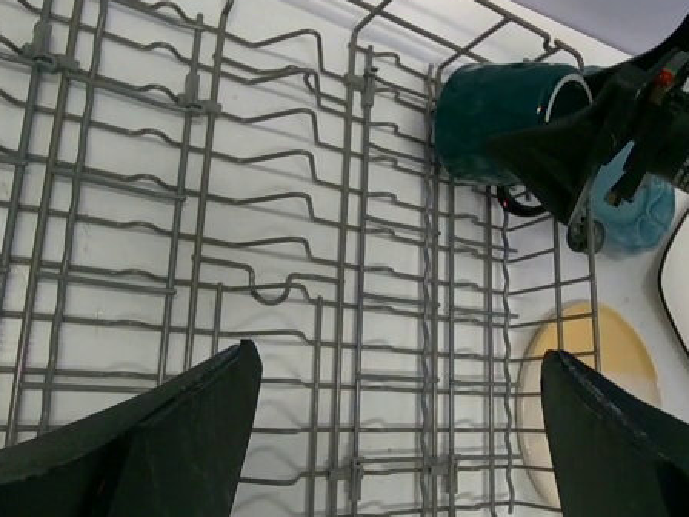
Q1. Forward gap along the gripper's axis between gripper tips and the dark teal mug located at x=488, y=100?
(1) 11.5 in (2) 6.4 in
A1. (1) 11.5 in

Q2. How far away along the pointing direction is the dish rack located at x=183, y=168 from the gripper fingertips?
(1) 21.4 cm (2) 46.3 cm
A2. (1) 21.4 cm

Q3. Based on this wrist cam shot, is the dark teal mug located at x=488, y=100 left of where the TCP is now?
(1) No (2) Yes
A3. (1) No

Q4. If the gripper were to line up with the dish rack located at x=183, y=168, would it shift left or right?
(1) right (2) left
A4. (2) left

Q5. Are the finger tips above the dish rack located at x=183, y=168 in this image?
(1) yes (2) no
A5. (2) no

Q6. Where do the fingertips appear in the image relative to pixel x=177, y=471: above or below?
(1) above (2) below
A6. (1) above

